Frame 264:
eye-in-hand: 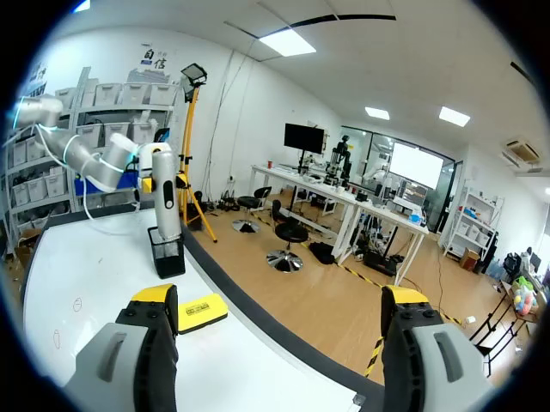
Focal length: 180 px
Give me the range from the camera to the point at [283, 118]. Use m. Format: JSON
{"answer_m": 3.38}
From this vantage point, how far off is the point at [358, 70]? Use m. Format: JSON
{"answer_m": 2.10}
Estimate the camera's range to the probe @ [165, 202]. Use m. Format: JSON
{"answer_m": 0.31}
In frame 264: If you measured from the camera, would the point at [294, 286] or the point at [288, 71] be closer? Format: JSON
{"answer": "point at [294, 286]"}
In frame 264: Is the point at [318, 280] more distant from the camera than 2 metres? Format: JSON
{"answer": false}
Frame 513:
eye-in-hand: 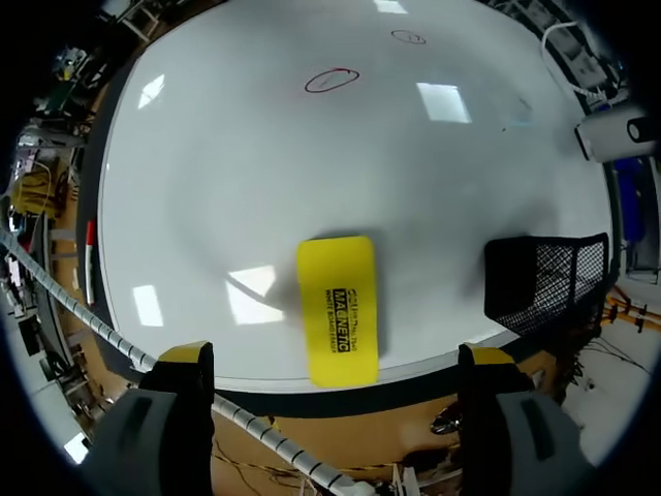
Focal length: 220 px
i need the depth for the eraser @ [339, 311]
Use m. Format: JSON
{"answer_m": 0.14}
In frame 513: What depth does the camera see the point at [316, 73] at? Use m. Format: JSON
{"answer_m": 0.15}
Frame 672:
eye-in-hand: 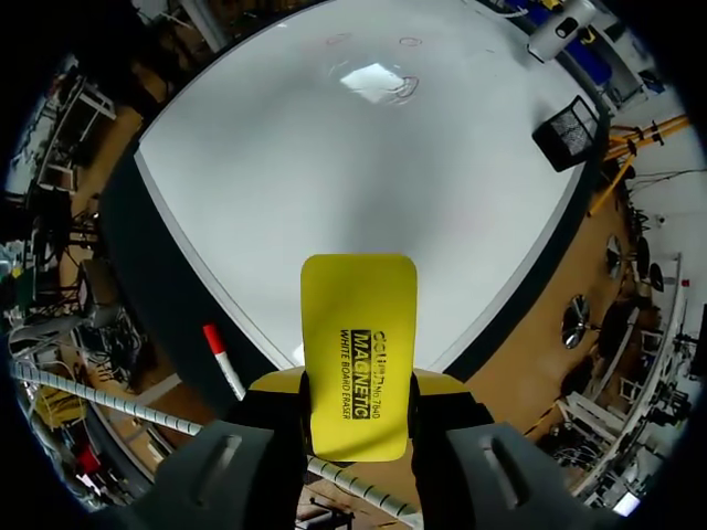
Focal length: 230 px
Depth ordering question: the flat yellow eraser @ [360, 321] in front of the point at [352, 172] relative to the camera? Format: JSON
{"answer": true}
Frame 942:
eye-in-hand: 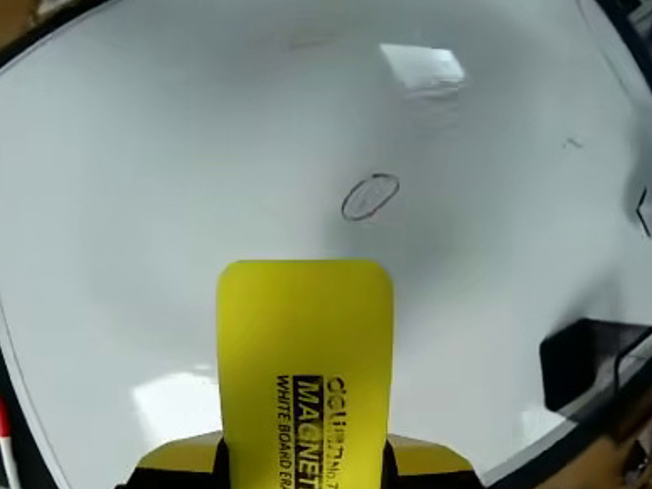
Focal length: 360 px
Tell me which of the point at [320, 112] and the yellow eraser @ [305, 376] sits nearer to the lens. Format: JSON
{"answer": "yellow eraser @ [305, 376]"}
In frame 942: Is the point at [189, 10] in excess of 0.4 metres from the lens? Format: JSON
{"answer": false}
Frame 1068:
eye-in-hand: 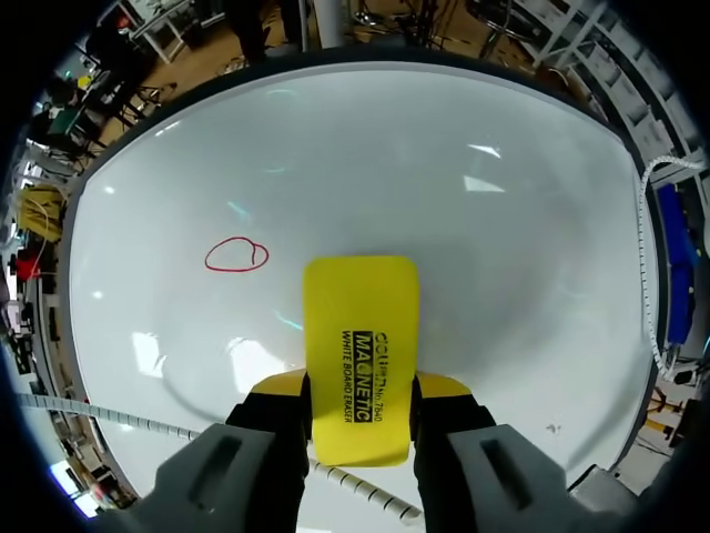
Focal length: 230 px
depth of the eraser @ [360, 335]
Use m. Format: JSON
{"answer_m": 0.09}
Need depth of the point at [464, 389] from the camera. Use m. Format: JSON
{"answer_m": 0.08}
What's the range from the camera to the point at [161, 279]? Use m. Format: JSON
{"answer_m": 0.13}
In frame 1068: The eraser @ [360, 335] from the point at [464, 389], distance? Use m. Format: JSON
{"answer_m": 0.05}
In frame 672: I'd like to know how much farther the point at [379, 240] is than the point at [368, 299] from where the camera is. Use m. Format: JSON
{"answer_m": 0.15}
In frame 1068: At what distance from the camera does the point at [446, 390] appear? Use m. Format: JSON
{"answer_m": 0.08}
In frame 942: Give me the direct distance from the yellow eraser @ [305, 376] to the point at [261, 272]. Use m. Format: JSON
{"answer_m": 0.03}
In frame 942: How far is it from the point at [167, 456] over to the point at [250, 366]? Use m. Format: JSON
{"answer_m": 0.03}
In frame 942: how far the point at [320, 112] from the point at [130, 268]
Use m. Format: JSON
{"answer_m": 0.19}
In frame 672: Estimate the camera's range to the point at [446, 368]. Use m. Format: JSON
{"answer_m": 0.24}
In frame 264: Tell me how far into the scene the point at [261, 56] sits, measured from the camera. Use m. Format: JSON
{"answer_m": 2.20}
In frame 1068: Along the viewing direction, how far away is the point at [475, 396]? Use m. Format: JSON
{"answer_m": 0.12}
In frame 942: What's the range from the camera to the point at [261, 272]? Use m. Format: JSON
{"answer_m": 0.09}
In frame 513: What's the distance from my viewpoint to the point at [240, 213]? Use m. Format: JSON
{"answer_m": 0.16}
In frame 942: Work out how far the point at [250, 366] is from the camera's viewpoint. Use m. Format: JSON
{"answer_m": 0.08}
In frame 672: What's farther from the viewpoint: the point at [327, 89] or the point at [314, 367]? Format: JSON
{"answer": "point at [327, 89]"}
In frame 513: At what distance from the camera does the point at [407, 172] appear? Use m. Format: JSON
{"answer_m": 0.16}
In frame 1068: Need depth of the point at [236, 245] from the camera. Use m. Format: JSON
{"answer_m": 0.13}
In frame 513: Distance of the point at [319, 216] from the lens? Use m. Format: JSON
{"answer_m": 0.16}
